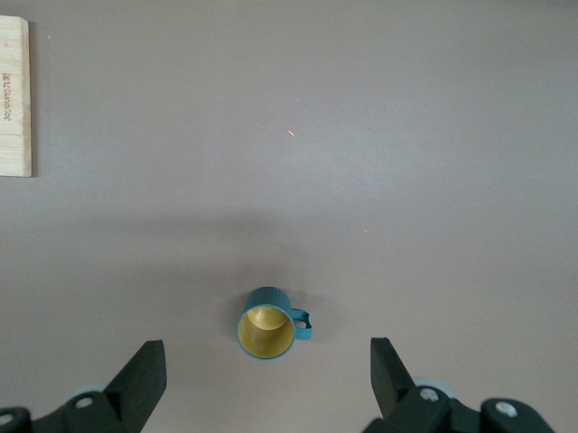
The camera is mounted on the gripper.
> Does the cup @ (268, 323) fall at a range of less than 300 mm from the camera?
No.
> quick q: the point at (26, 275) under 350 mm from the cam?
No.
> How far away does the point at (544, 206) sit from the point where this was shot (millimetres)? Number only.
563
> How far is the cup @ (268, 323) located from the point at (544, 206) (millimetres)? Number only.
488
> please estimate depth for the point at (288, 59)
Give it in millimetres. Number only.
538
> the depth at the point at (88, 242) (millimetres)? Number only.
565
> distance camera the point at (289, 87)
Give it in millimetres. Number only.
542
